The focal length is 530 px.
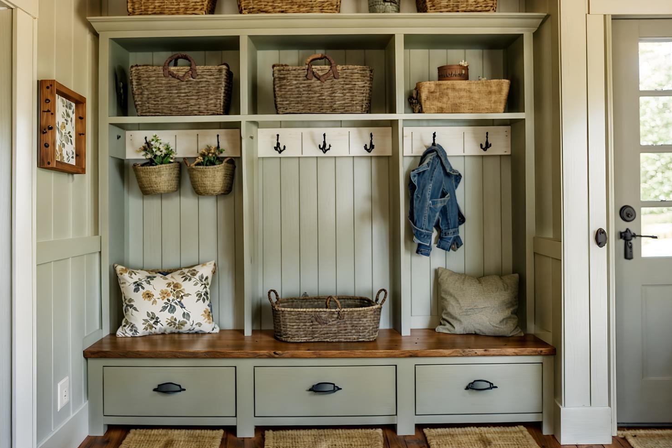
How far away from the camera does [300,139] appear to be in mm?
2901

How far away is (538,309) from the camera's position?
8.96 ft

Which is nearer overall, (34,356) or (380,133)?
(34,356)

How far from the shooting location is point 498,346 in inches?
101

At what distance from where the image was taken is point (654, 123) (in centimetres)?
252

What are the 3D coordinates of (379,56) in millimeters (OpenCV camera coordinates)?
(241, -928, 2946)

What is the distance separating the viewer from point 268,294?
113 inches

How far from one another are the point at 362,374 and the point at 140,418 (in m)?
1.07

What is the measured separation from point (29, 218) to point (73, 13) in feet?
3.49

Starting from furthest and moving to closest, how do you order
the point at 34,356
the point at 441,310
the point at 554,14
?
1. the point at 441,310
2. the point at 554,14
3. the point at 34,356

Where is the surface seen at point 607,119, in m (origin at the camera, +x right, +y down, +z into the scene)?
(1.25, -0.48, 2.46)

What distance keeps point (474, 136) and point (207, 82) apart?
1445 mm

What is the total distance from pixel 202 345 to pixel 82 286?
0.63m

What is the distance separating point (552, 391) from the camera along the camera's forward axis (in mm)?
2551

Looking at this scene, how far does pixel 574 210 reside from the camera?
2455mm

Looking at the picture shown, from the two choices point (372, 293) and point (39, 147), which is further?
point (372, 293)

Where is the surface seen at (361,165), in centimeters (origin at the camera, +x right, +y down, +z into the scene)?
(14, -33, 295)

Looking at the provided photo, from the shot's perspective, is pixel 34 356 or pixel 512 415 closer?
pixel 34 356

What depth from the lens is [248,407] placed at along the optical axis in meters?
2.51

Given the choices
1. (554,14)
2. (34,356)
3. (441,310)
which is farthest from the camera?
(441,310)

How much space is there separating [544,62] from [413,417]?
183 cm

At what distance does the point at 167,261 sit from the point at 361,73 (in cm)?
146

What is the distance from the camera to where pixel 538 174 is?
271 centimetres
